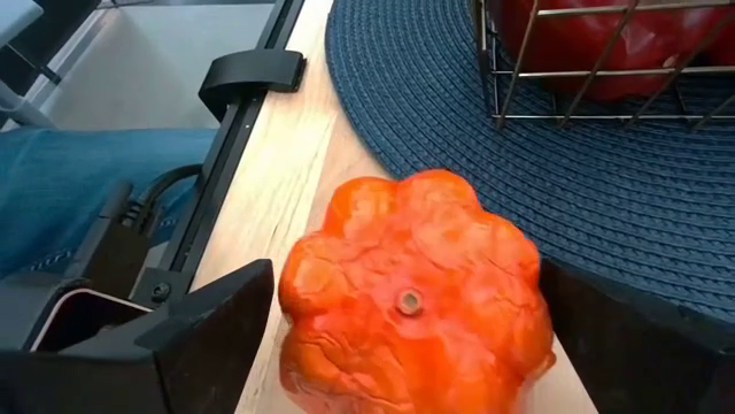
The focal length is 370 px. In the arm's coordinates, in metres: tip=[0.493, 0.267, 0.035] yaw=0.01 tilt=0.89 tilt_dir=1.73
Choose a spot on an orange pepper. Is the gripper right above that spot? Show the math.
Orange pepper: at (415, 305)
Spot straight below the gripper: (404, 271)
Offset right in the image ≈ 0.004 m
Offset up in the image ≈ -0.015 m
Image right, in the arm's axes = (cos(yaw), sin(yaw)) = (cos(0.01), sin(0.01)) = (1.000, 0.010)
Image up, in the arm's axes = (-sin(yaw), cos(yaw)) = (-0.010, 1.000)
Move = offset right × image right + offset up × image up = 0.004 × (1.000, 0.010) + (-0.015) × (-0.010, 1.000) = (0.004, -0.015) m
New position = tip + move = (0.493, 0.267) + (0.004, -0.015) = (0.497, 0.252) m
Distance to move = √(0.004² + (-0.015)²) = 0.016 m
Lined up (within 0.02 m)? 0.016 < 0.02, so yes
